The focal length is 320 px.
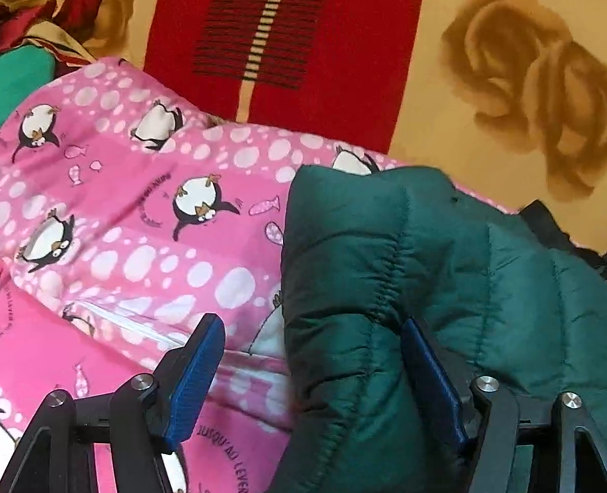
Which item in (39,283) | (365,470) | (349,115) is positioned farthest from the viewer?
(349,115)

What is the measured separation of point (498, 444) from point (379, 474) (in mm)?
43

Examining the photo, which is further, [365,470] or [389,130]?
[389,130]

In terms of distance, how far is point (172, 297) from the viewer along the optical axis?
15.3 cm

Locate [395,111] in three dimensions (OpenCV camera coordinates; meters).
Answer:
(0.075, -0.111, 0.237)

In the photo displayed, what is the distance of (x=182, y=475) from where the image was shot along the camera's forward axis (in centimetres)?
10.4

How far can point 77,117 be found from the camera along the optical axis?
207 mm

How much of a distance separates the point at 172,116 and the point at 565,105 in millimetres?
352

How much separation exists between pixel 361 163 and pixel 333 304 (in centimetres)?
15.5

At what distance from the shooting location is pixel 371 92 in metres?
0.24

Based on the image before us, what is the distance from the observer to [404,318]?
109 mm

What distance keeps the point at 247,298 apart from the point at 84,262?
4.30 inches

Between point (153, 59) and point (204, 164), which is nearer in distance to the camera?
point (204, 164)

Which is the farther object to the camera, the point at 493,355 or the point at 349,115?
the point at 349,115

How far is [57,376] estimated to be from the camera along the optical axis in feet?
0.42

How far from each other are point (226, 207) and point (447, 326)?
5.85 inches

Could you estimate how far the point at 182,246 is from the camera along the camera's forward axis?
17.4cm

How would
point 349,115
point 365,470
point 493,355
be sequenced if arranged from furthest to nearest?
point 349,115 → point 493,355 → point 365,470

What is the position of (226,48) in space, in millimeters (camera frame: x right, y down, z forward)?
(-74, -186, 250)

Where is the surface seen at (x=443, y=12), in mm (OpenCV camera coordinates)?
(116, -198, 193)

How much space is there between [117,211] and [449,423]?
0.22 meters

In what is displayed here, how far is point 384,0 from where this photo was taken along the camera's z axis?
0.675 feet

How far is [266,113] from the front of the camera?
26.4 cm
